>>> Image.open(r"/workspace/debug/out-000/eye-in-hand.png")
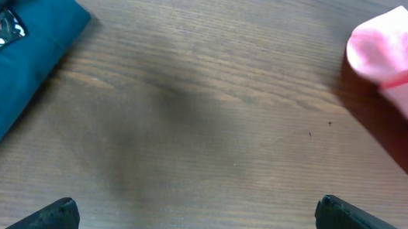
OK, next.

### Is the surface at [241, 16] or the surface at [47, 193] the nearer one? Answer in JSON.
{"value": "surface at [47, 193]"}

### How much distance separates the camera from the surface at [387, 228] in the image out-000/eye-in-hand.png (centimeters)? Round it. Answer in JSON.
{"value_cm": 7}

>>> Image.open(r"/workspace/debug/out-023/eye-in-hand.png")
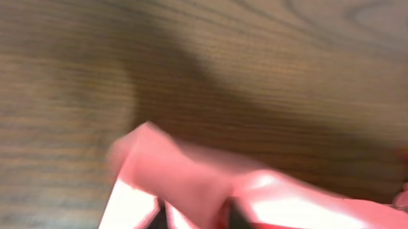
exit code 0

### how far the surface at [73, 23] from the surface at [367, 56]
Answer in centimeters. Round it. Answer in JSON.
{"value_cm": 36}

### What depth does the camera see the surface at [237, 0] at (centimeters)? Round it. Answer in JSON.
{"value_cm": 28}

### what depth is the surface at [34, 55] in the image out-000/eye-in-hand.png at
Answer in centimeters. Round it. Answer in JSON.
{"value_cm": 23}

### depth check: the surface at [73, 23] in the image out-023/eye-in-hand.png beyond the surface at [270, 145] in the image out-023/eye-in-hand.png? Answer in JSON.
{"value": false}

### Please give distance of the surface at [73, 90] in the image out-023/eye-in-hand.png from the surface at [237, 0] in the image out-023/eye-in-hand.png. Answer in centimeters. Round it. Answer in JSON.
{"value_cm": 19}

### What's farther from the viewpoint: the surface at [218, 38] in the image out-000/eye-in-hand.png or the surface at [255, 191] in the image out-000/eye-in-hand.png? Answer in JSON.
{"value": "surface at [218, 38] in the image out-000/eye-in-hand.png"}

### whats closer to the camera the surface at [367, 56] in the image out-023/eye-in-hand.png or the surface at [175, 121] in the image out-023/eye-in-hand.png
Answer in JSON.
{"value": "surface at [175, 121] in the image out-023/eye-in-hand.png"}

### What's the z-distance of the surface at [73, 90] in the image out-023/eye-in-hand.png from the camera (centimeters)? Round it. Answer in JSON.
{"value_cm": 21}

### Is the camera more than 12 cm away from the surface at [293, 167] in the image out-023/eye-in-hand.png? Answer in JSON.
{"value": true}

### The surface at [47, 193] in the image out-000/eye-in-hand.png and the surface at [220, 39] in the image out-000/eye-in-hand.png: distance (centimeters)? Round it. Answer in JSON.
{"value_cm": 28}

